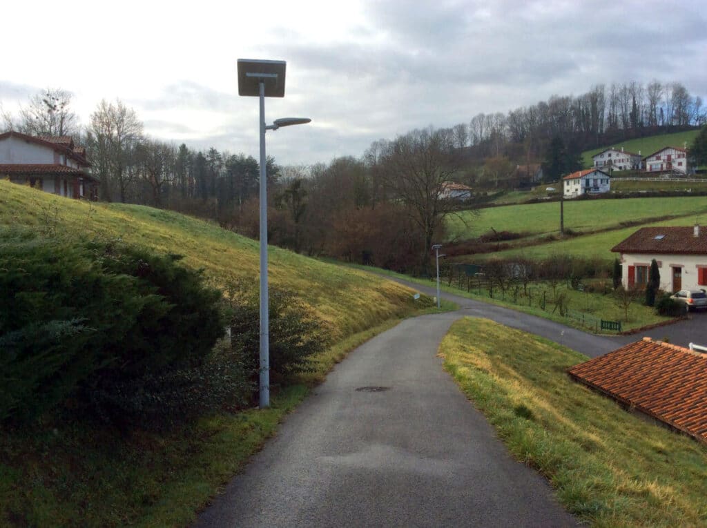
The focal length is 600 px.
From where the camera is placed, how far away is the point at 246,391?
388 inches

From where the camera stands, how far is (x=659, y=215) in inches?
2781

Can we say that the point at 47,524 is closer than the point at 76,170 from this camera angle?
Yes

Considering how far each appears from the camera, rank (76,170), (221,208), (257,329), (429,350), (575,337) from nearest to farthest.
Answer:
(257,329)
(429,350)
(575,337)
(76,170)
(221,208)

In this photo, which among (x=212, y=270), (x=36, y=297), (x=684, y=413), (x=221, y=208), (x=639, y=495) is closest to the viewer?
(x=36, y=297)

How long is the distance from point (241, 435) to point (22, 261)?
4446 mm

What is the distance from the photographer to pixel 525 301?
46.7 metres

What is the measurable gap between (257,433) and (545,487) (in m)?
4.01

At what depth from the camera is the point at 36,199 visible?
2205 centimetres

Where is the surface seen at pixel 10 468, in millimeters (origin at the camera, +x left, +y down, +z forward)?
(2662, 1587, 4621)

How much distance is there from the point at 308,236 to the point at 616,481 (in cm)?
6079

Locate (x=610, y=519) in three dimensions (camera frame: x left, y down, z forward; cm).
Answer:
(-222, 220, 513)

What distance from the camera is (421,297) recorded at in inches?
1599

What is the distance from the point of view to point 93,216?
81.7 ft

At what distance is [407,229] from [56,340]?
59.7 meters

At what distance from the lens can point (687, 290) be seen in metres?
43.2

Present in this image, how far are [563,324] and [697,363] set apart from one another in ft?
61.1

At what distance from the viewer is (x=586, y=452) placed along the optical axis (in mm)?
7973

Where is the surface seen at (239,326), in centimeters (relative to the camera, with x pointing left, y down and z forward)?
(218, 119, 1141)

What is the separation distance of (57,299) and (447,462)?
4.51 metres

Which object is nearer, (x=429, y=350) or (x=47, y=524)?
(x=47, y=524)

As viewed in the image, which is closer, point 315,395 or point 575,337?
point 315,395

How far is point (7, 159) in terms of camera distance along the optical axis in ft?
126
